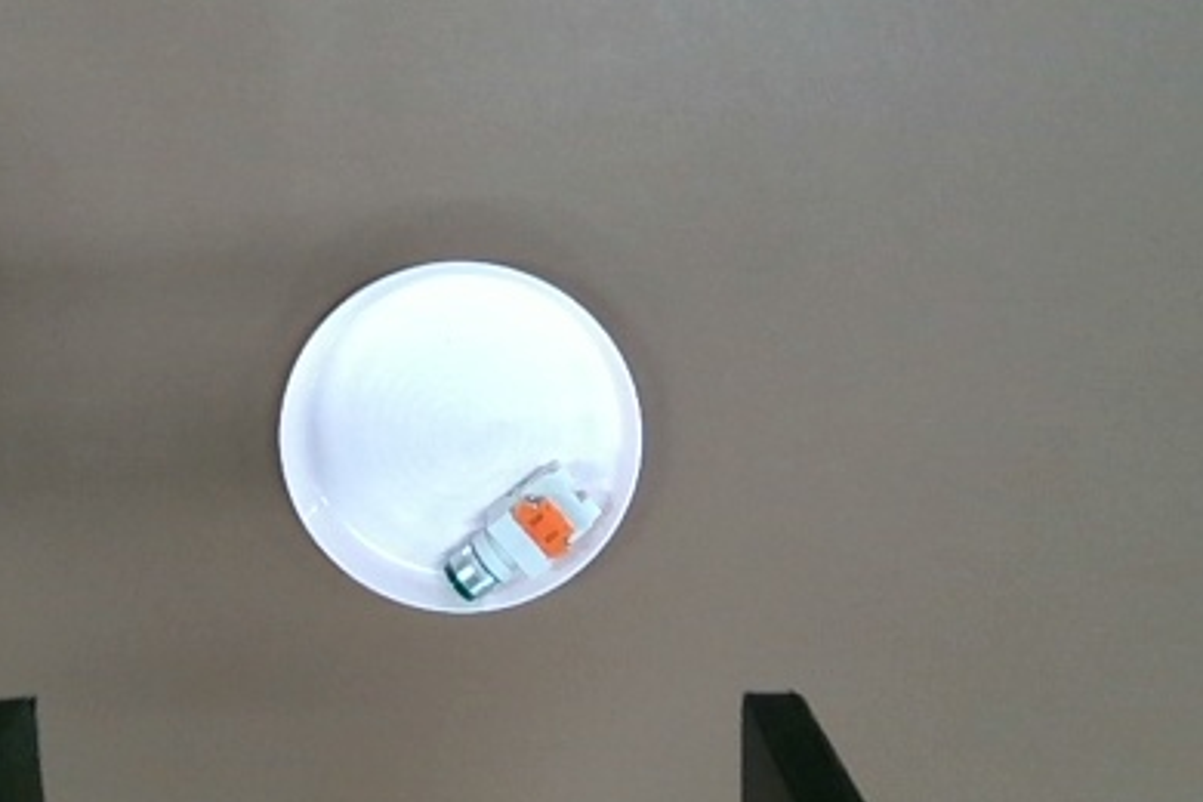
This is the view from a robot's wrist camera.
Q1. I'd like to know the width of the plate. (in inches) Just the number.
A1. 7.2

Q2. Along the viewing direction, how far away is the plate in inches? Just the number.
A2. 24.4

